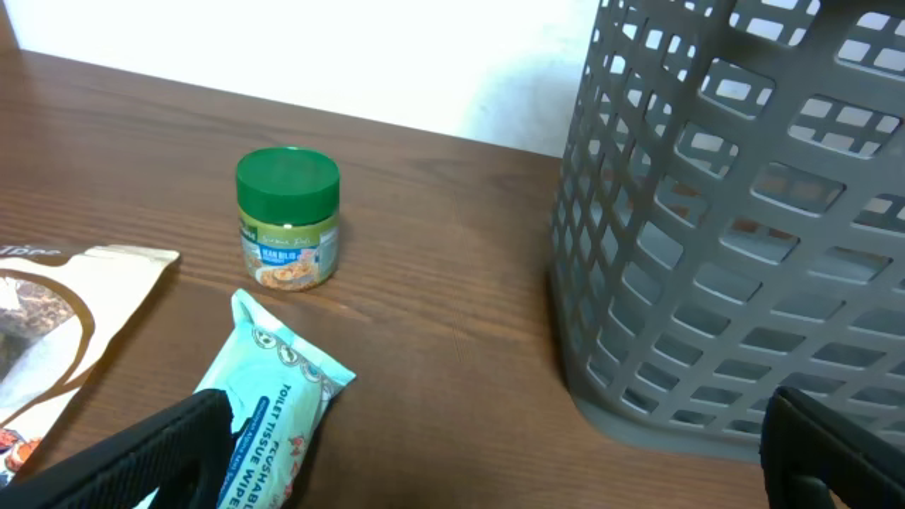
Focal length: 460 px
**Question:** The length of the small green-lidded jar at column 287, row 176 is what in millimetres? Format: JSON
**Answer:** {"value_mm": 99}

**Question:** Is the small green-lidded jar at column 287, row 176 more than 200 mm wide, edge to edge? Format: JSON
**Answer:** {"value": false}

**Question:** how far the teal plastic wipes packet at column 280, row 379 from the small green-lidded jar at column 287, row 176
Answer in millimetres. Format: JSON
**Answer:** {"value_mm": 136}

